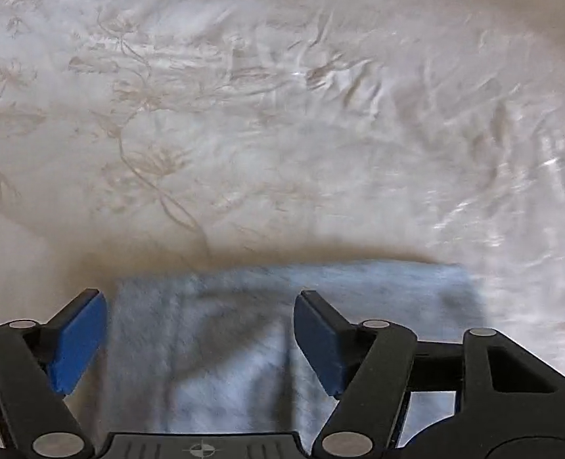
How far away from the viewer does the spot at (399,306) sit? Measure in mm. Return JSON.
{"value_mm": 371}
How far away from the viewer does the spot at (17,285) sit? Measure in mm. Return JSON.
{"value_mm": 309}
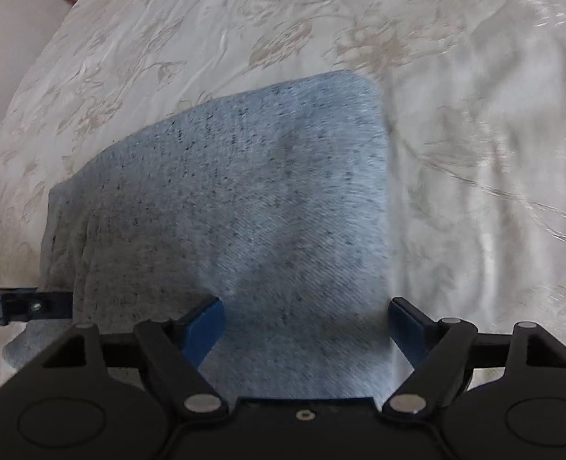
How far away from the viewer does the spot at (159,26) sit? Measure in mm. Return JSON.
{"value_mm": 450}
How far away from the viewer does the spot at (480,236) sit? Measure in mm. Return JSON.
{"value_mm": 165}
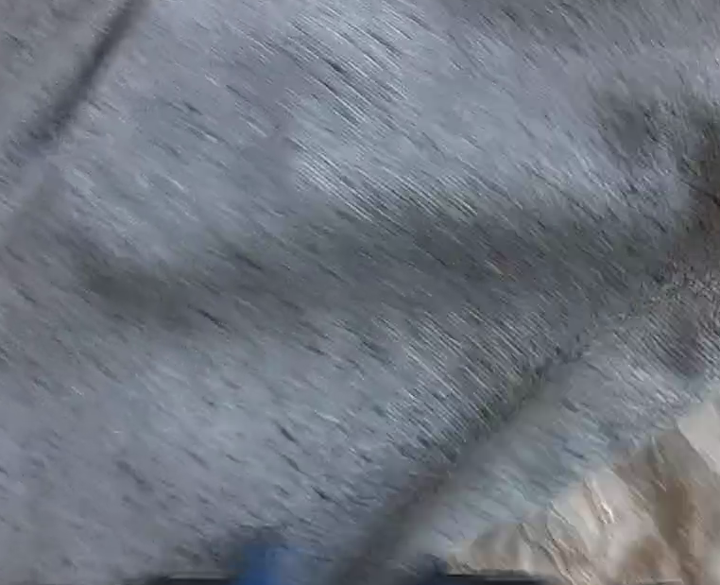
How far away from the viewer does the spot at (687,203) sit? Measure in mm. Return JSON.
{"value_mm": 135}
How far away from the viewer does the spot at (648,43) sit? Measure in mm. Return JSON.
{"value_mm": 144}
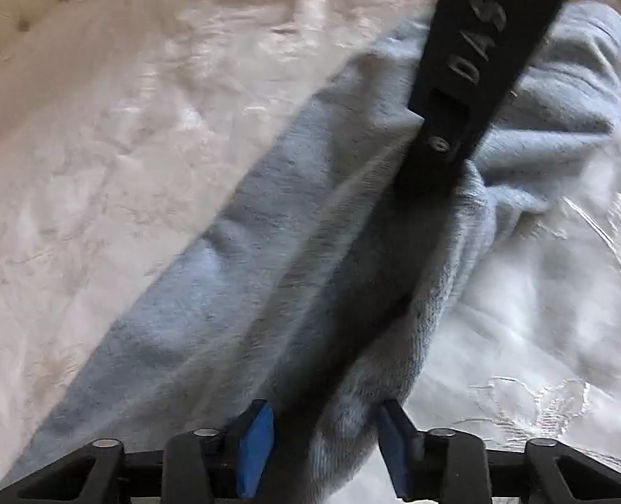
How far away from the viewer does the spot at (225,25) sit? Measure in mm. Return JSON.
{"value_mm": 573}
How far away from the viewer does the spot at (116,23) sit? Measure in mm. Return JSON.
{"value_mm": 954}
